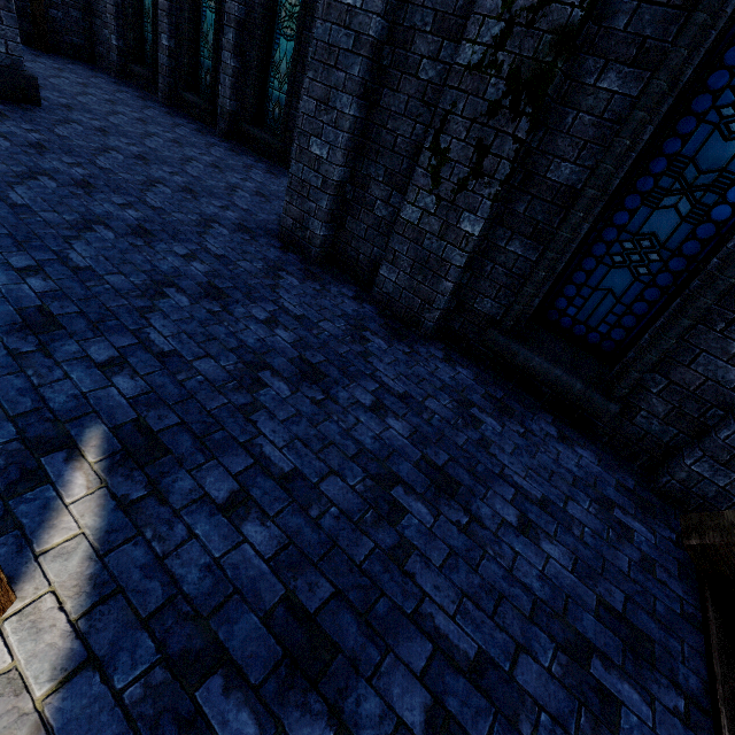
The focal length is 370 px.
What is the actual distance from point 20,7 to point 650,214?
1794cm

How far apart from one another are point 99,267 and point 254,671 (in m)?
3.79

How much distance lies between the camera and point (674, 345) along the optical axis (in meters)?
3.46

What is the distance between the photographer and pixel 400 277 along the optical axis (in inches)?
183

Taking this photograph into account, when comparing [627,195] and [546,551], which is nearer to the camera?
[546,551]

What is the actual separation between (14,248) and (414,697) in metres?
4.77

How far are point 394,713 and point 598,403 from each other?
3.24 metres

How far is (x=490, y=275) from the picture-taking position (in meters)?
4.25

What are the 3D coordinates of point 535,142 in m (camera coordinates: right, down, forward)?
(1.65, -2.21, 3.61)

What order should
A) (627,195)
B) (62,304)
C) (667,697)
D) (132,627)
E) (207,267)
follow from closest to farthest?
(132,627), (667,697), (62,304), (627,195), (207,267)

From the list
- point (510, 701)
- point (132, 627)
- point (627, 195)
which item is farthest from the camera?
point (627, 195)

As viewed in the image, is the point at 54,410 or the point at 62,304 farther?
the point at 62,304

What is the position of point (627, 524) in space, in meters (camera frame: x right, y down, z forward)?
(2.26, 1.36, 3.19)

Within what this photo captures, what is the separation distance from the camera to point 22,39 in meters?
11.5

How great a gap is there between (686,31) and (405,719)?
4.66 meters

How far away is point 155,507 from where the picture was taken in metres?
2.06

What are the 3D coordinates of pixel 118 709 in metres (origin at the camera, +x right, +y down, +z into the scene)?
(-0.97, 1.33, 1.43)

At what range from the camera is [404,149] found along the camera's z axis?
441 cm

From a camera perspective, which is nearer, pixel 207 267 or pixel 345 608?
pixel 345 608

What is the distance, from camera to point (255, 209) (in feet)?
21.3

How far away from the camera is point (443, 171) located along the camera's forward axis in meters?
3.94

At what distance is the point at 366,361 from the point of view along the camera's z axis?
153 inches

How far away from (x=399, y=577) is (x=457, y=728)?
69 centimetres
